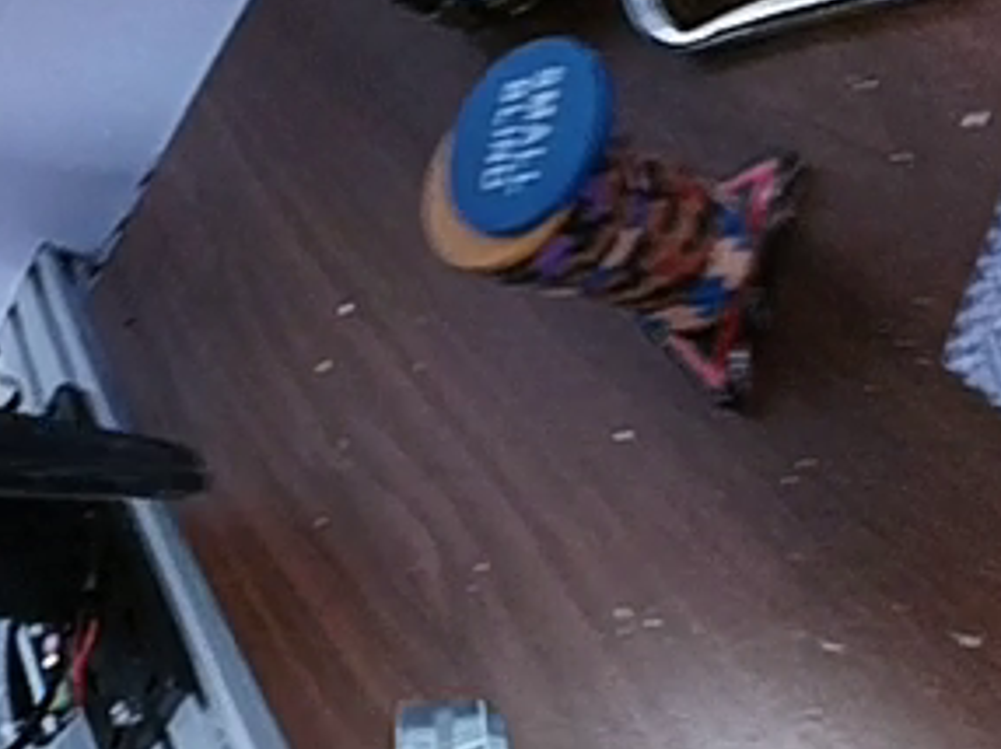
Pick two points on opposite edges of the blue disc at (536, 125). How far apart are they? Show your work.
Actual span ≈ 4.9 cm
Opposite edges: (467, 223), (591, 49)
Apparent span = √((591 − 467)² + (223 − 49)²) = 214 px
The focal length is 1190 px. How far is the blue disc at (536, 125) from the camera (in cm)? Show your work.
Distance = focal length × actual span ÷ apparent span = 1190 × 4.9 ÷ 214 = 27.2 cm
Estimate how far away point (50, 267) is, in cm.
63.7
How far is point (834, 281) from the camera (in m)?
0.285
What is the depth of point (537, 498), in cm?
34.1
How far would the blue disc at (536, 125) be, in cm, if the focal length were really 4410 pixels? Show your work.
Distance = focal length × actual span ÷ apparent span = 4410 × 4.9 ÷ 214 = 101.0 cm
